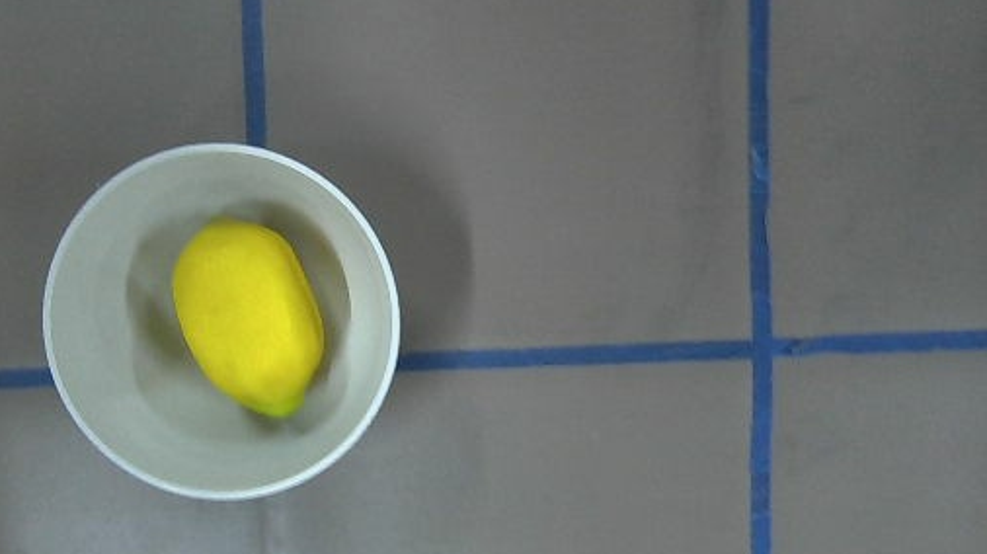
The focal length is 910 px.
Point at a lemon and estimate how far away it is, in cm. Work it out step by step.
Location: (248, 316)
Edges: (211, 221), (288, 414)
Apparent span = sqrt((288 - 211)^2 + (414 - 221)^2) = 208 px
True span: about 9.3 cm
Distance from the camera = focal length * true span / apparent span = 910 * 9.3 / 208 = 40.7 cm
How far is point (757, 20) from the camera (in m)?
0.43
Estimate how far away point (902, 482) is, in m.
0.45
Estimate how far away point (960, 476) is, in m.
0.45
